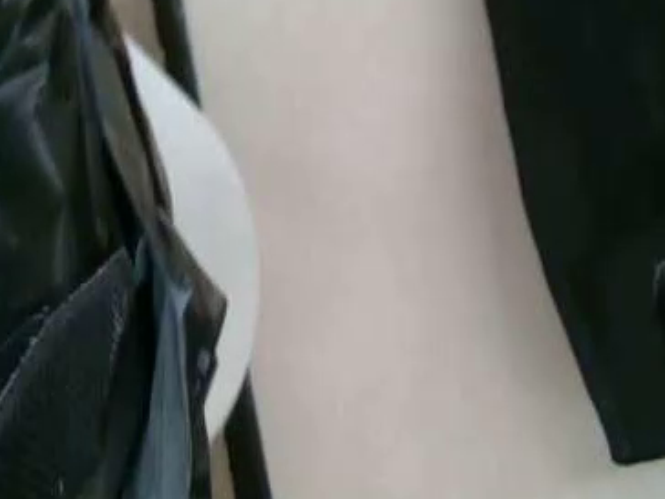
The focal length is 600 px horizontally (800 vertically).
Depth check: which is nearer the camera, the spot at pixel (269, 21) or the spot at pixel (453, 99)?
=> the spot at pixel (453, 99)
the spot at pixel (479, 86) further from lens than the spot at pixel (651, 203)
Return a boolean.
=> true
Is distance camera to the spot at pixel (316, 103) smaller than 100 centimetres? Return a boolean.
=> true
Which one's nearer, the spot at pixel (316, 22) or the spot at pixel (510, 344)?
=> the spot at pixel (510, 344)
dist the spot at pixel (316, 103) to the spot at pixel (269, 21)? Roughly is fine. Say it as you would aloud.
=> nine centimetres
